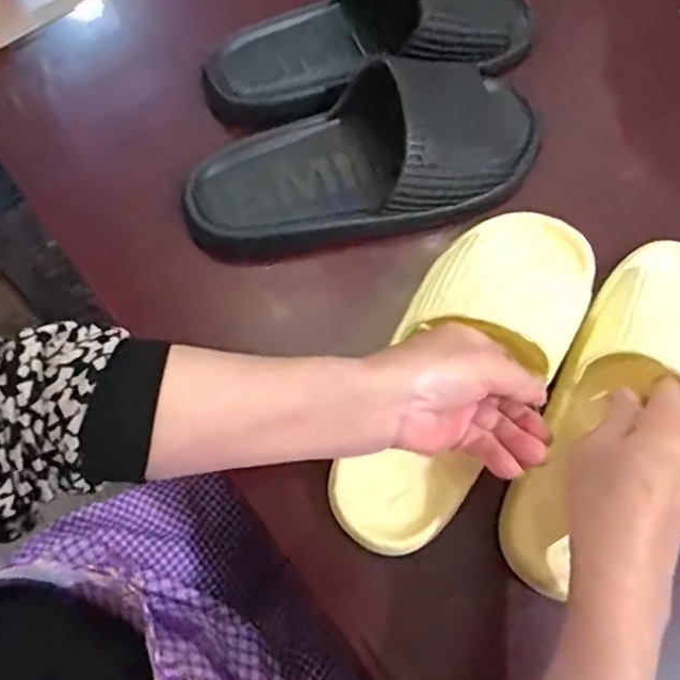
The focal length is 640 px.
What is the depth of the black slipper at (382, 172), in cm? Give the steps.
Edge pixels: (182, 188), (535, 117)
Physical span parallel to the image plane ≈ 26.8 cm
Span in pixels = sqrt((535 - 182)^2 + (188 - 117)^2) = 360 px
Depth = focal length * physical span / span in pixels = 640 * 26.8 / 360 = 47.6 cm
